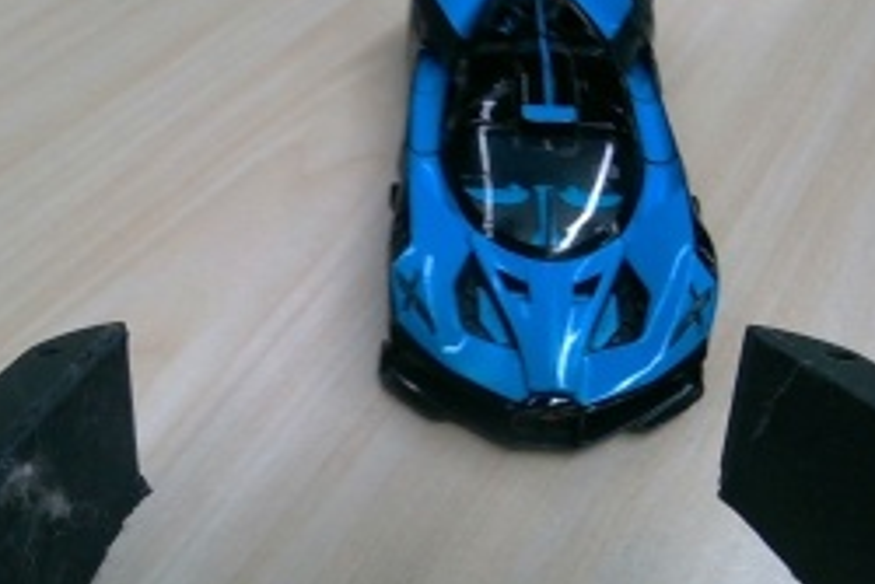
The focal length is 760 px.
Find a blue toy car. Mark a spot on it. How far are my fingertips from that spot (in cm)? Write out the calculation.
Where the fingertips would meet: at (428, 365), depth ~ 11.4 cm
Blue toy car: at (551, 250), depth ~ 15.8 cm
Forward = object depth - fingertip depth = 15.8 - 11.4 = 4.4 cm
Right of the fingertips ~ 2.9 cm
Down from the fingertips ~ -2.1 cm
Total distance = sqrt(forward**2 + right**2 + down**2) = sqrt(4.4**2 + 2.9**2 + (-2.1)**2) = 5.7 cm
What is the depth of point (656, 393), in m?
0.150
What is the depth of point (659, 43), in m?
0.241
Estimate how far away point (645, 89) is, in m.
0.183
